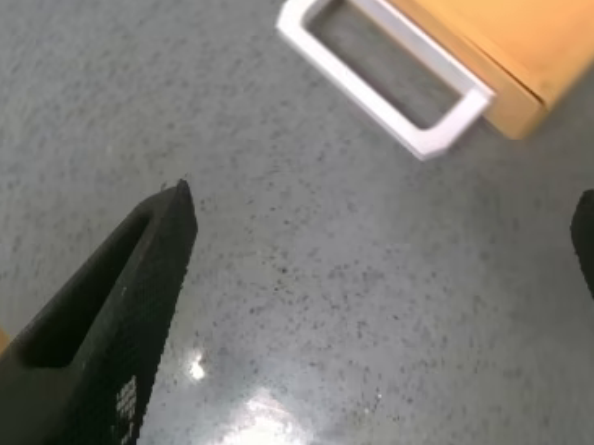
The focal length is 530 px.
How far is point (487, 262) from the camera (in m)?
0.36
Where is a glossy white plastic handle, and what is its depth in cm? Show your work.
Pixel: (429, 142)
Edge pixels: (347, 95), (410, 22)
Size in pixels = √((410 - 347)² + (95 - 22)²) = 96 px
Actual size ≈ 6.1 cm
Distance = focal length × actual size / size in pixels = 530 × 6.1 / 96 = 33.7 cm
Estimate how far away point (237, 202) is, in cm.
38.3
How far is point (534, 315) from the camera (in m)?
0.35
